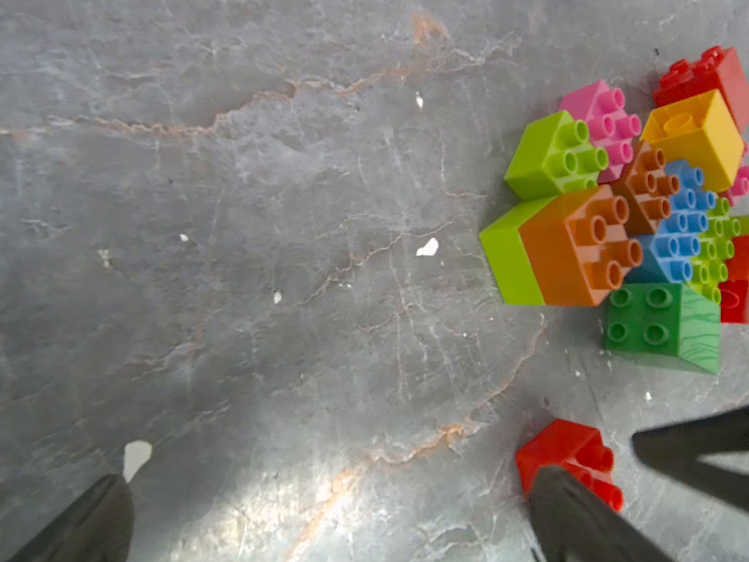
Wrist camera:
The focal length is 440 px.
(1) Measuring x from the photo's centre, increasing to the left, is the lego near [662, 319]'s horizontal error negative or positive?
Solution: negative
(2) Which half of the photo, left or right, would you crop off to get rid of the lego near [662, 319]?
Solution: right
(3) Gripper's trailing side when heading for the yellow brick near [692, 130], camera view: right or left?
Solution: left
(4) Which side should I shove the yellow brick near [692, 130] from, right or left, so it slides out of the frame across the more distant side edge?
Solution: right
